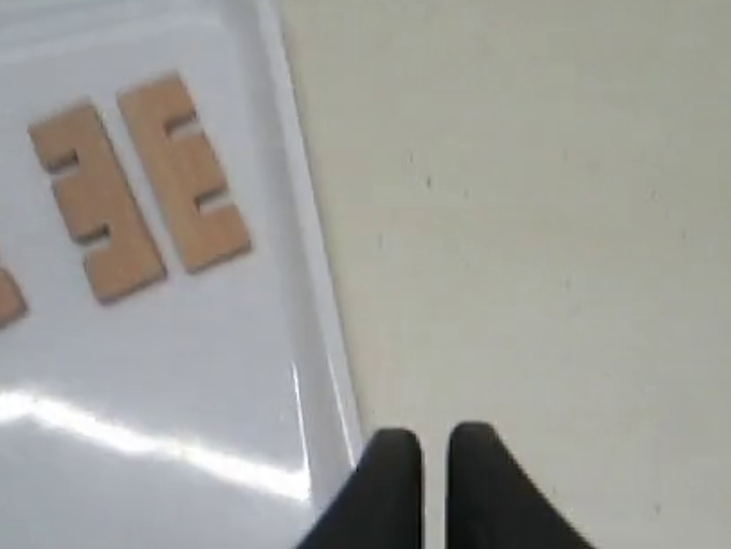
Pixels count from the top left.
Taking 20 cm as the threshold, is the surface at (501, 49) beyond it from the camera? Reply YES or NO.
YES
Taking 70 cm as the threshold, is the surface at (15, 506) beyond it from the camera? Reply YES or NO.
NO
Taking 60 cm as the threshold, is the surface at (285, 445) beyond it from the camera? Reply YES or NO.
NO
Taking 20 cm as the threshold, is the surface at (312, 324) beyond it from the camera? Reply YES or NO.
YES
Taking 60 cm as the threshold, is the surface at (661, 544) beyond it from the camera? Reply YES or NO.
NO
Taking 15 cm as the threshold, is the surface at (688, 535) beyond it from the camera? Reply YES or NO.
YES
